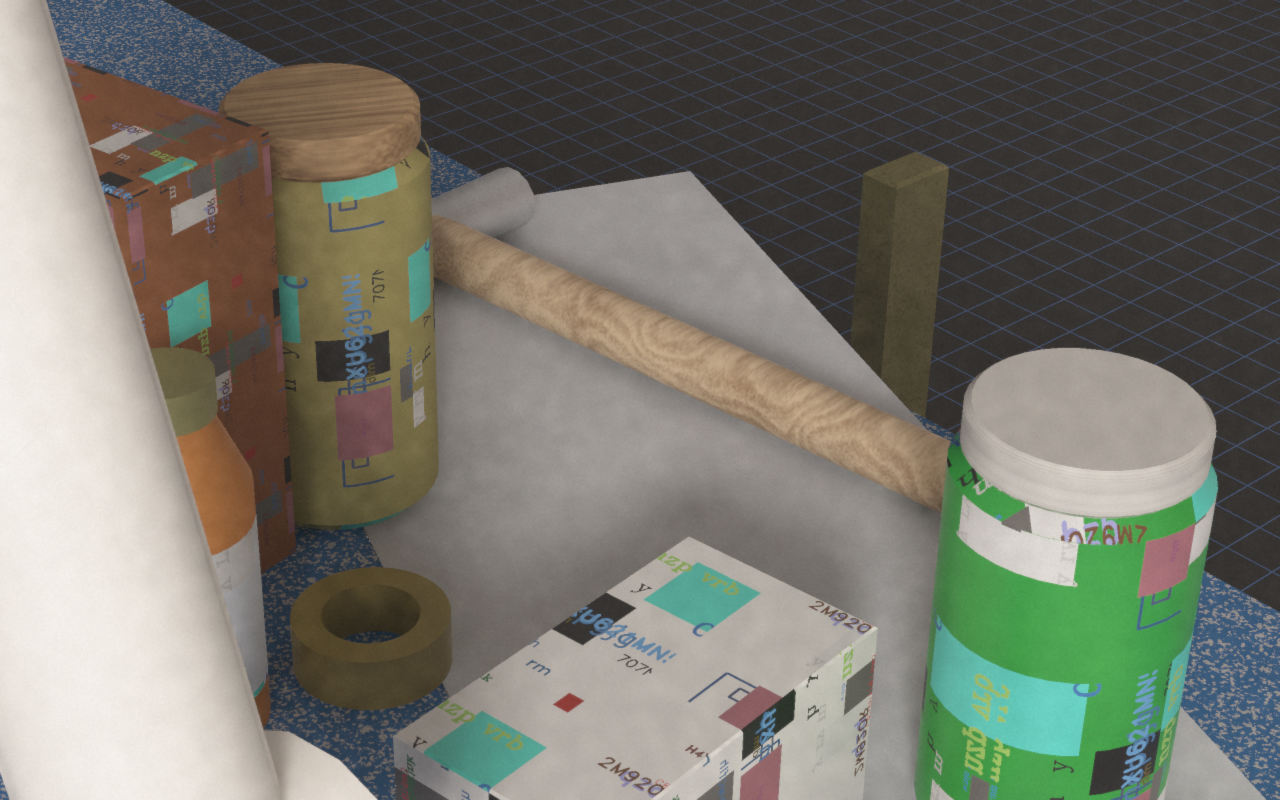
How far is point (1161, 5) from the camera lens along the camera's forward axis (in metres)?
3.71

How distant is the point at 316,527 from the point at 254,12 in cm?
287.9

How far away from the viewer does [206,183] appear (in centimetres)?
73.8

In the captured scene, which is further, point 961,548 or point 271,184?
point 271,184

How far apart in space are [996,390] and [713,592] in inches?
4.20

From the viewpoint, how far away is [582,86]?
3.40 metres

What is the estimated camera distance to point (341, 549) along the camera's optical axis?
33.02 inches

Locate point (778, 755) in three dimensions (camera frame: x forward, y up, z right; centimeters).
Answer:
(67.2, -10.0, 3.9)

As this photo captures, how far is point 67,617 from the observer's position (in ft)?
1.37

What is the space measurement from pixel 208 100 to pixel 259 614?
48.2cm

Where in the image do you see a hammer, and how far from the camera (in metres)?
(672,344), 0.919 metres

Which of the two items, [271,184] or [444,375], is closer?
[271,184]

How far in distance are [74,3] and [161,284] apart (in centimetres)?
57.3

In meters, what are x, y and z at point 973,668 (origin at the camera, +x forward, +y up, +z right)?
(0.670, -0.075, 0.093)

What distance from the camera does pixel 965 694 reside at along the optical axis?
0.68 metres

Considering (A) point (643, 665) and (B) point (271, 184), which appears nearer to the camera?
(A) point (643, 665)

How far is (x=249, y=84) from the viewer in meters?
0.81

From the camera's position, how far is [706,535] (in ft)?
2.79

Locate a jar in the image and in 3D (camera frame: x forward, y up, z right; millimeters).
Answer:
(351, 286), at (792, 37, -95)
